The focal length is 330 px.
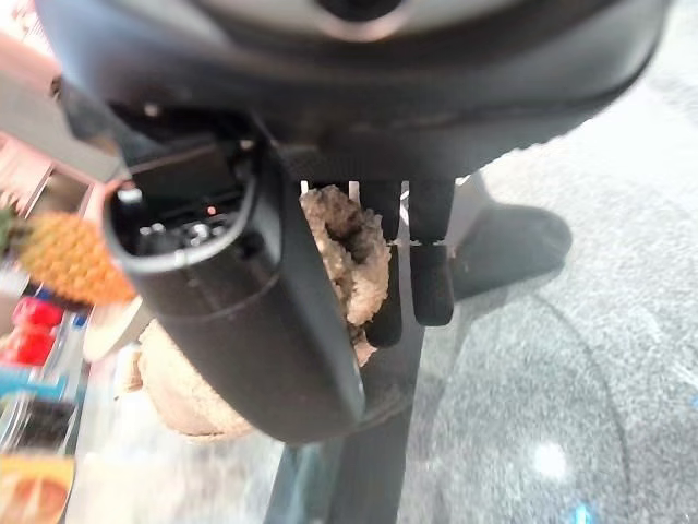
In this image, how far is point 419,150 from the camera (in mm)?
62

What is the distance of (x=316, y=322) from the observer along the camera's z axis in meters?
0.07

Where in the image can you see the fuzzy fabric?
(346,248)

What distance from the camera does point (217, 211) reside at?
0.190 ft

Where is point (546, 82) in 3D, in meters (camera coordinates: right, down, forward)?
(0.029, -0.028, 0.049)

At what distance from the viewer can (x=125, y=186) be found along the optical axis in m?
0.06

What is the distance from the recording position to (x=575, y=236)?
12.7 centimetres

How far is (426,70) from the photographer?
0.05m

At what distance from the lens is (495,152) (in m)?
0.06

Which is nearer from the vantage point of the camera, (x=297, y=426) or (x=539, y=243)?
(x=297, y=426)

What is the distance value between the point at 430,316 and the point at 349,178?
7.2 cm

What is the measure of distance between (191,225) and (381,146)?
3.7 centimetres

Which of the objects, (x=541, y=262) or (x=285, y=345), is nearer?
(x=285, y=345)

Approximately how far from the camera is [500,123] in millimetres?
54

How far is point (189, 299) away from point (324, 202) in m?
0.06

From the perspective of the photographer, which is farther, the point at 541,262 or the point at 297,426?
the point at 541,262

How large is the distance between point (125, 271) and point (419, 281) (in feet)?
0.34

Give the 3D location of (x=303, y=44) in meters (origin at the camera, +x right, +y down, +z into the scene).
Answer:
(-0.006, -0.030, 0.044)
